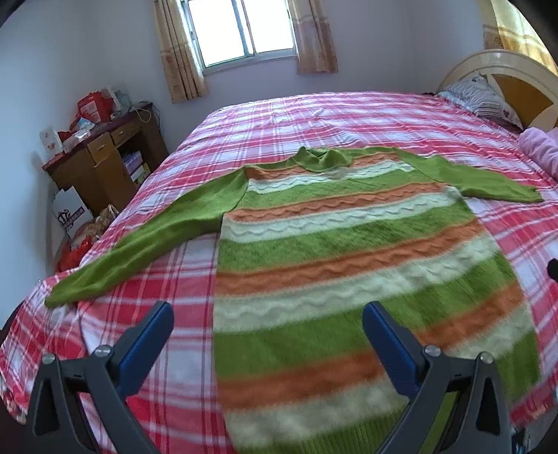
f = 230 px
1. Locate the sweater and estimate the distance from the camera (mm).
(347, 252), 255 mm
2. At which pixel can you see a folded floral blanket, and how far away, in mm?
Not in frame
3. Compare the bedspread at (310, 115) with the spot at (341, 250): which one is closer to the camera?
The spot at (341, 250)
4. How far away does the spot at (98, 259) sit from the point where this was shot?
Roughly 300 mm
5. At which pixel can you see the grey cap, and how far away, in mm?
Not in this picture
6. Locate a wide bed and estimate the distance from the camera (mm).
(347, 108), 815 mm
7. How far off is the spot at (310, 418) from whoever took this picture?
Roughly 138 mm
